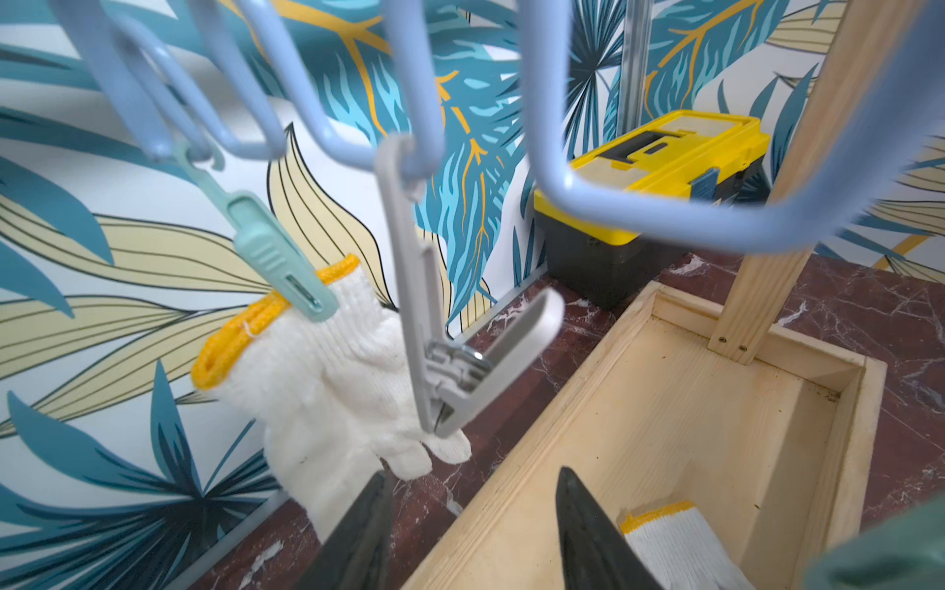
How far is the mint-green clip located at 297,283 from the end of the gripper fingers, in cm?
11.5 centimetres
